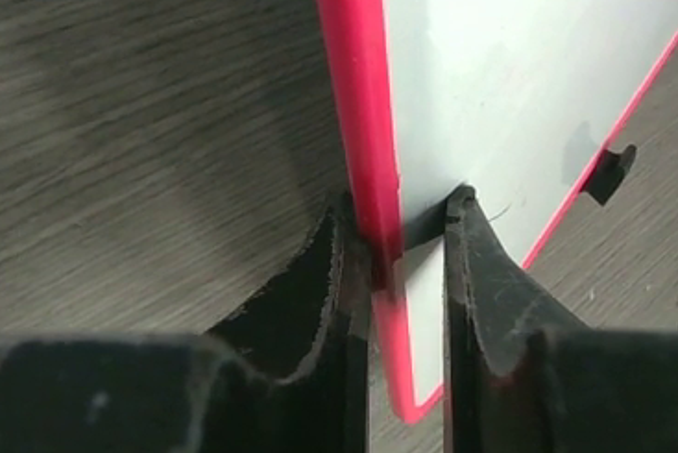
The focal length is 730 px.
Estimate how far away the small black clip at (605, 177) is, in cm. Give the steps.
Actual size ≈ 2.4 cm
Edges: (593, 198), (621, 152)
Size in the image = √((621 − 593)² + (198 − 152)²) = 54 px
Depth = focal length × actual size ÷ size in the image = 730 × 2.4 ÷ 54 = 32.4 cm
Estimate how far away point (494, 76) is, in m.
0.147
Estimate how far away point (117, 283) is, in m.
0.194
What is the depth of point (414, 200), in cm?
13.3
